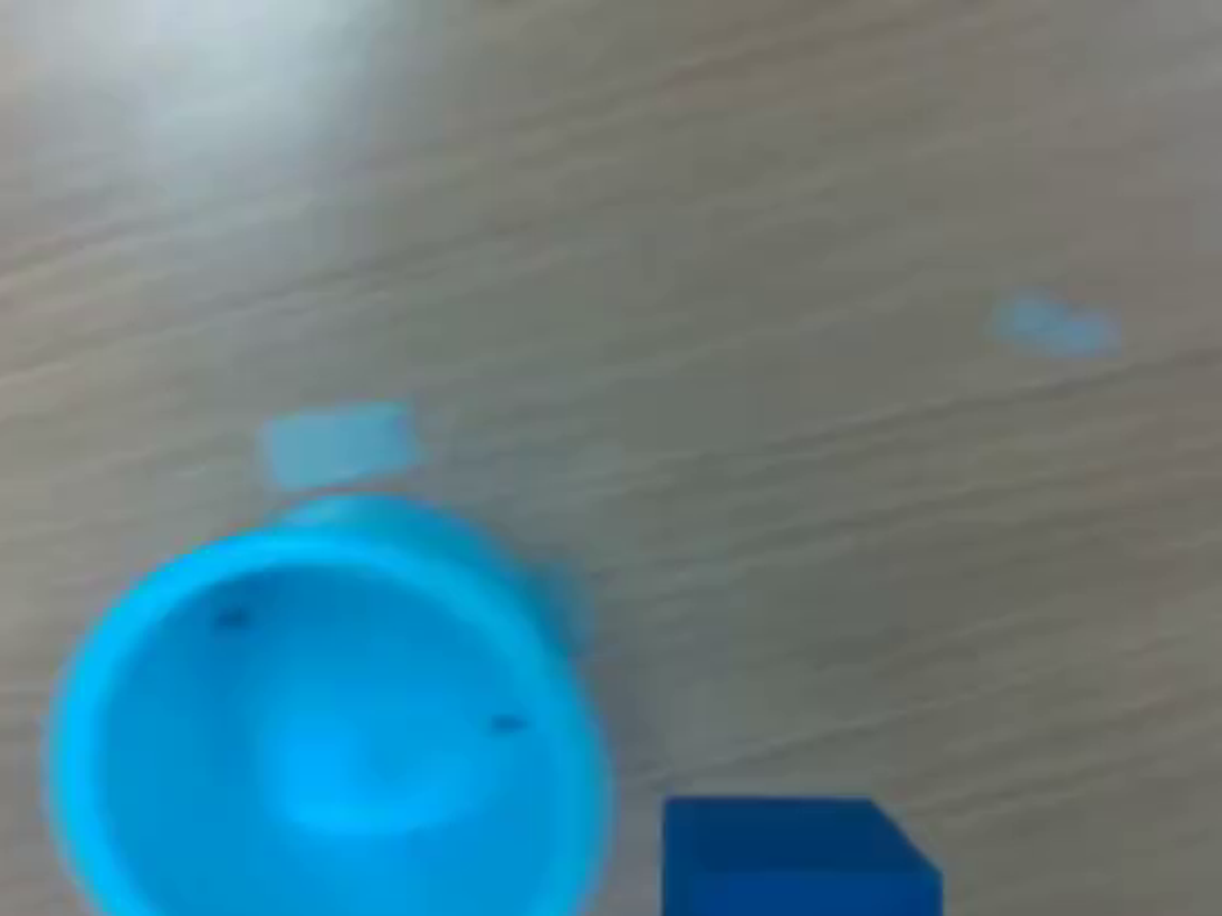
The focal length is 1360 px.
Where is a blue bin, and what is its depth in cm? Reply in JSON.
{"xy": [327, 765], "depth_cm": 32.6}
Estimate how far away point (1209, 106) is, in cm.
28.7
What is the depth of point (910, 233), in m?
0.295
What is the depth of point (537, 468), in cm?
31.0
